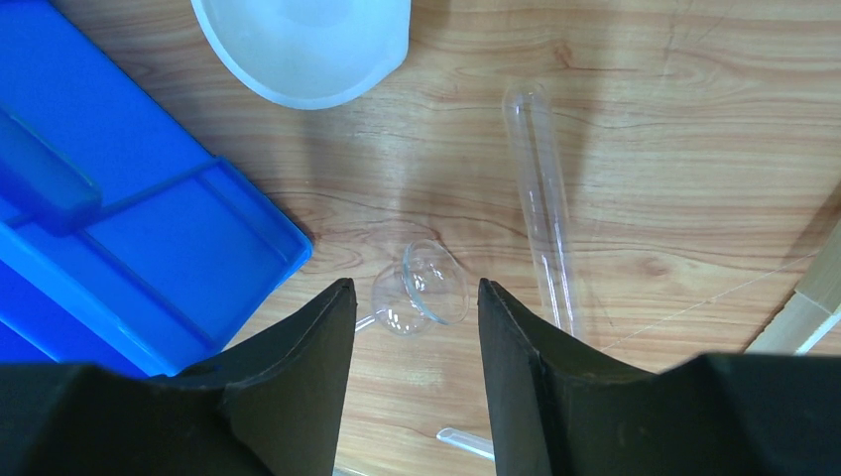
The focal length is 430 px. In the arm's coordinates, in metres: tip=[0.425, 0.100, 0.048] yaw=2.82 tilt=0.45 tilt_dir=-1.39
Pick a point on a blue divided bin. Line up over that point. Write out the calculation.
Blue divided bin: pixel (150, 248)
Where the gripper would land: (418, 246)
Gap right in the picture ≈ -0.071 m
Gap up in the picture ≈ 0.023 m
Picture right, in the arm's axes = (cos(yaw), sin(yaw)) = (cos(2.82), sin(2.82)) = (-0.949, 0.316)
Picture up, in the arm's axes = (-sin(yaw), cos(yaw)) = (-0.316, -0.949)
Move = gap right * picture right + gap up * picture up = -0.071 * (-0.949, 0.316) + 0.023 * (-0.316, -0.949) = (0.060, -0.044) m
Target = tip + move = (0.425, 0.100) + (0.060, -0.044) = (0.485, 0.056) m
Length of the move = sqrt(0.060^2 + (-0.044)^2) = 0.074 m
Already lined up (within 0.02 m)? 0.074 >= 0.02, so no
